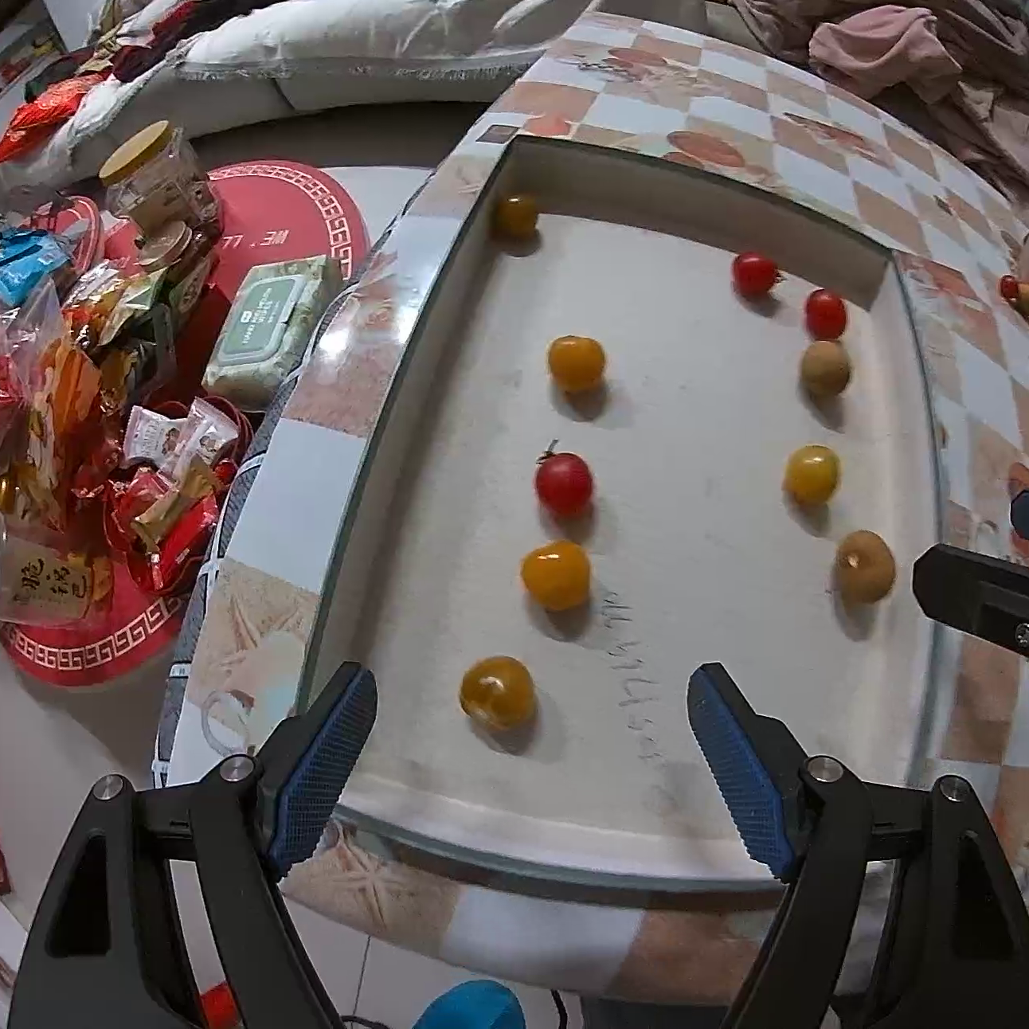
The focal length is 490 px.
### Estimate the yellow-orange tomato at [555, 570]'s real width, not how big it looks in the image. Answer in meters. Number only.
0.021

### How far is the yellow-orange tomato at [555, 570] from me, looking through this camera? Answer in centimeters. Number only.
14.8

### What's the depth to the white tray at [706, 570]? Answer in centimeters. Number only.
16.6

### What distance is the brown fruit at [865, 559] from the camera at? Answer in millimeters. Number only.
151

